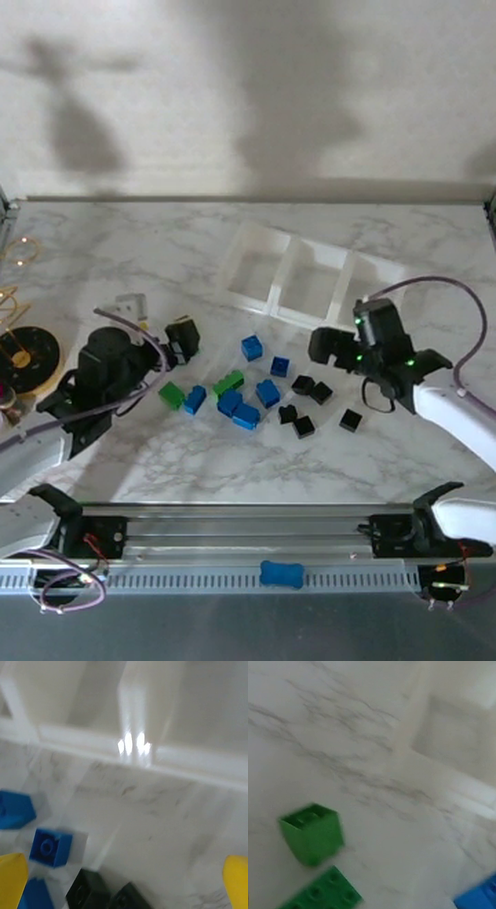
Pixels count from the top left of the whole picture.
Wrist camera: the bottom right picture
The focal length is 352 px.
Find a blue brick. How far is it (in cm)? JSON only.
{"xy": [489, 899], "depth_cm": 25.8}
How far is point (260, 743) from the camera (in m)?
0.29
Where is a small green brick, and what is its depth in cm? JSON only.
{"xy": [311, 831], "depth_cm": 23.5}
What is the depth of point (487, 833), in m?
0.35
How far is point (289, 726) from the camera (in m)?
0.31
